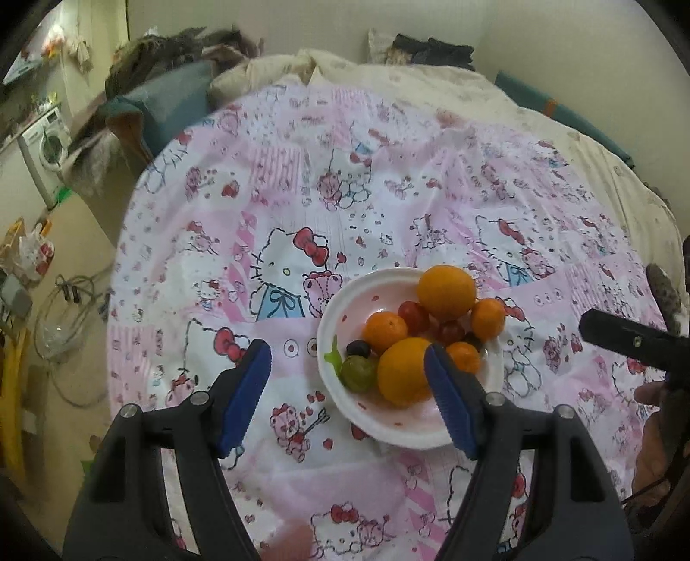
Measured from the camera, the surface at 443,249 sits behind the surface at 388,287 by 46 mm.
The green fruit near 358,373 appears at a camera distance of 219 mm.
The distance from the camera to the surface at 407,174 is 430 mm.
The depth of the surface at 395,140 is 511 mm.
